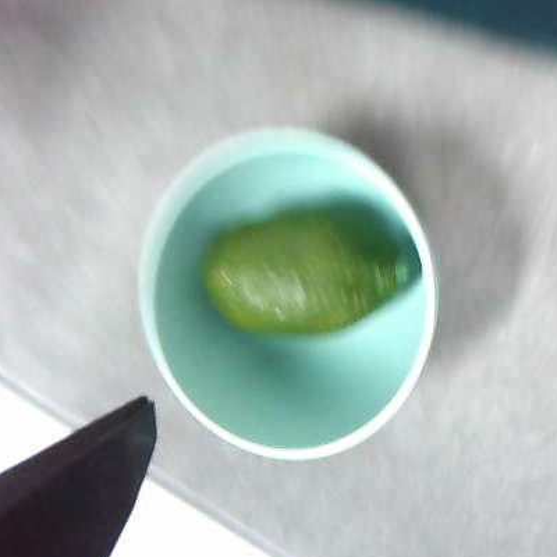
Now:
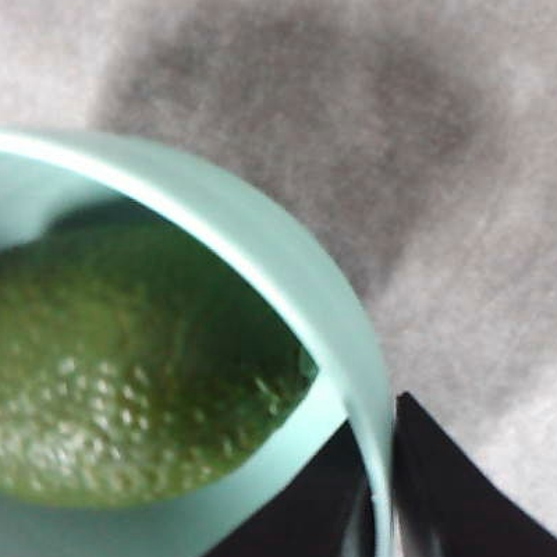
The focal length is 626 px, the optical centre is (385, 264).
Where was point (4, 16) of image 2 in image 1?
[256, 138]
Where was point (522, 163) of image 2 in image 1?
[509, 186]
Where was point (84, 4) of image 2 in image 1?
[298, 131]
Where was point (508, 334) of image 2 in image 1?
[509, 279]
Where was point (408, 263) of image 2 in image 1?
[455, 244]
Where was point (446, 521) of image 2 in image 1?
on the gripper
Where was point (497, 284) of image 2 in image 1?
[501, 251]
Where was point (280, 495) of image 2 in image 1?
on the gripper
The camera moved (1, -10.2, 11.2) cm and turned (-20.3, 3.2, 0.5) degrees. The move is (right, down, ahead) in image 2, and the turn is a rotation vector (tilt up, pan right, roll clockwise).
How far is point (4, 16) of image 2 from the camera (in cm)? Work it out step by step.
Match in image 1: (256, 138)
Lens distortion: small
Corrected for the turn = (256, 138) rotated by (20.3, -3.2, -0.5) degrees = (194, -125)
Disparity in x = 194 − 4 = 190 px
Pixels from centre = 194 − 385 = -191 px
Depth = (focal length × move right − pixels from centre × move ahead) / disparity = (626 × 1 − (-191) × 11.2) / 190 = (626 − (-2139.2)) / 190 = 2765.2 / 190 = 14.6 cm
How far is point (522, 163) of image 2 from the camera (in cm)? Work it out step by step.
Match in image 1: (509, 186)
Lens distortion: small
Corrected for the turn = (509, 186) rotated by (20.3, -3.2, -0.5) degrees = (483, -60)
Disparity in y = -60 − 163 = -223 px
Pixels from centre = -60 − 264 = -324 px
Depth = (focal length × move down − pixels from centre × move ahead) / disparity = (626 × (-10.2) − (-324) × 11.2) / (-223) = (-6385.2 − (-3628.8)) / (-223) = -2756.4 / (-223) = 12.4 cm
